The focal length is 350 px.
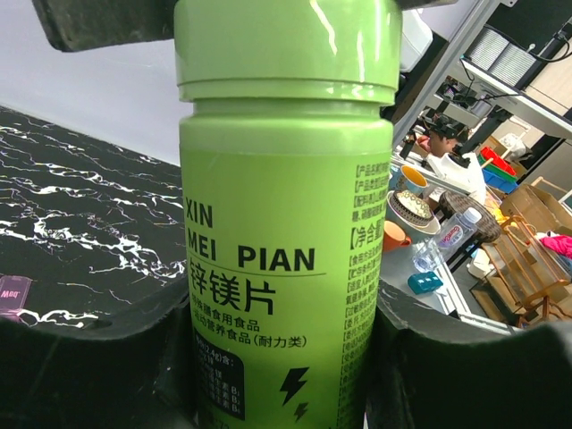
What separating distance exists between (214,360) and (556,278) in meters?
2.582

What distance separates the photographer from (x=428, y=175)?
125.0cm

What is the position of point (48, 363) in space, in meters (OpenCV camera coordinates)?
(-0.031, 0.019, 0.044)

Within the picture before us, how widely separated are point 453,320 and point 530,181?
198.79 inches

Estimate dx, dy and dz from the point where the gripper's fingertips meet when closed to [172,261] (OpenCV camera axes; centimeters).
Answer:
(-17.7, 4.8, 39.0)

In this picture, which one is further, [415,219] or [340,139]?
[415,219]

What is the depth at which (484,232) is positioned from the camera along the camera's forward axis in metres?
1.570

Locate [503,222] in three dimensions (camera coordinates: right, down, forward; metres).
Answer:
(1.671, 0.041, 2.667)

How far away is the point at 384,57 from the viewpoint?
7.0 centimetres

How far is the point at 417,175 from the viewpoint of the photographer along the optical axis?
94.7 cm

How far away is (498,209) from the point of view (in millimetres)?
2980

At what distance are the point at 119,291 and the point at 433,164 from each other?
118.2 cm

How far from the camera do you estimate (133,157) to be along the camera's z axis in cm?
68.2

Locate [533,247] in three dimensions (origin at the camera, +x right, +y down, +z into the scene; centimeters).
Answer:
(162.6, 19.5, 228.0)

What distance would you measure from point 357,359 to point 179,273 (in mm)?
481

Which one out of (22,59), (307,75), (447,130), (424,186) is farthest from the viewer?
(447,130)

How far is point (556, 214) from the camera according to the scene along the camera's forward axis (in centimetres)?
294.4

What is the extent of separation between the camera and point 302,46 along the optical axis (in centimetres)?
6.1

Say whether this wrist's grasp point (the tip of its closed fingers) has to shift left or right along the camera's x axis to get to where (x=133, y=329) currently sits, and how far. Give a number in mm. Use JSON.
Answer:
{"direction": "left", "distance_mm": 29}

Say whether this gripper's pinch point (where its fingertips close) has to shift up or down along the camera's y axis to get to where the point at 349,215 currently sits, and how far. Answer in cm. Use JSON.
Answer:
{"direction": "up", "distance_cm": 2.0}

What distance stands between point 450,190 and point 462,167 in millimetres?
98

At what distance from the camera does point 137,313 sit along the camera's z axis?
0.083 m

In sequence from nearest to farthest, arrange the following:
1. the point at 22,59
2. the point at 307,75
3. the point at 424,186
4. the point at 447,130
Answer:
the point at 307,75 → the point at 22,59 → the point at 424,186 → the point at 447,130

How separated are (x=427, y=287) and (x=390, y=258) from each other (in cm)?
10.2

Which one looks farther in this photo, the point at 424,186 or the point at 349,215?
the point at 424,186

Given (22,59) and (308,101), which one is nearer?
(308,101)

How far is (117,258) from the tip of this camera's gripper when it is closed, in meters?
0.430
